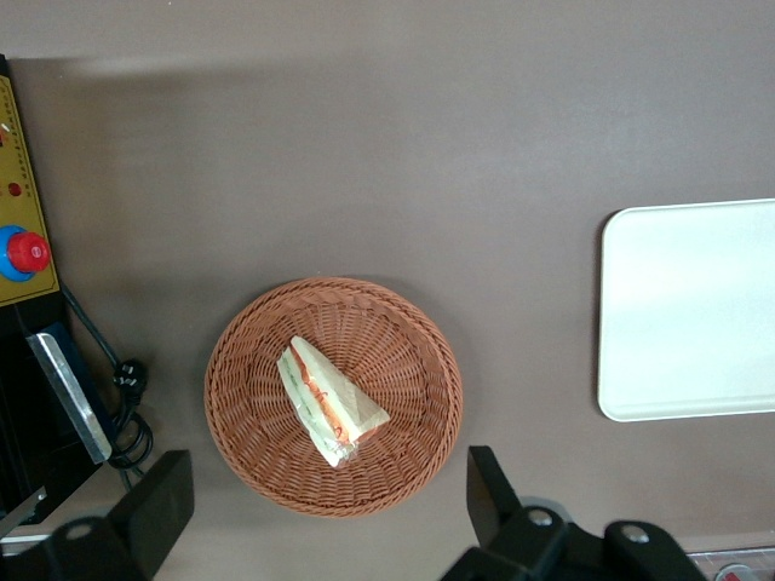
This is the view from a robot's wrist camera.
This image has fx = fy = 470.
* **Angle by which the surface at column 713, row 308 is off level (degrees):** 0
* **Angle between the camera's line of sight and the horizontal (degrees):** 79
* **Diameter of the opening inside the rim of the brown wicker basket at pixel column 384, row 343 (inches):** 10.8
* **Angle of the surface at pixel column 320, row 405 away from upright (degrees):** 46
